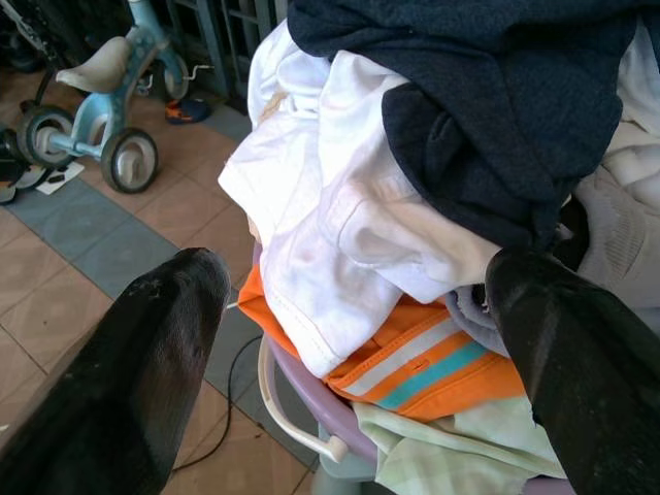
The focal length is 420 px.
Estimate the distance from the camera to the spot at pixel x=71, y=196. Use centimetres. The camera is 104.7 centimetres from the spot at pixel x=71, y=196.
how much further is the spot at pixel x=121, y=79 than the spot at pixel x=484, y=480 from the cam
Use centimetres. That's about 82.0 centimetres.
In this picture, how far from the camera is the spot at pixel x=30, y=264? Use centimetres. 95.8 centimetres, roughly.
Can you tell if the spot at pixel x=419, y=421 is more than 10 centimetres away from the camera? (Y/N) Y
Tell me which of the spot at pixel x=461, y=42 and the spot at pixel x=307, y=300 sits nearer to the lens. The spot at pixel x=461, y=42, by the look of it.
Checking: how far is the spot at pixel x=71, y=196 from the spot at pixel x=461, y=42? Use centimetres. I get 113.4 centimetres.
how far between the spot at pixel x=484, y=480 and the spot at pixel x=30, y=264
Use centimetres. roughly 108.9 centimetres
